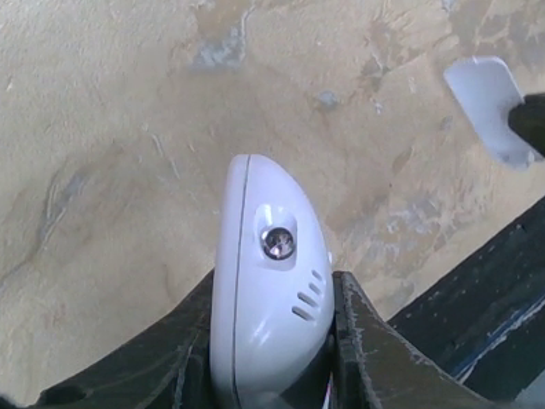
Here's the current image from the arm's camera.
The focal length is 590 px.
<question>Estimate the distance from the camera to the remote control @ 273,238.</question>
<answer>Approx. 9.7 centimeters.</answer>
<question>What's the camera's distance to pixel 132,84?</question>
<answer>Approx. 18.5 centimeters.</answer>
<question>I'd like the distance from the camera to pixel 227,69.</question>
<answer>Approx. 20.0 centimeters.</answer>
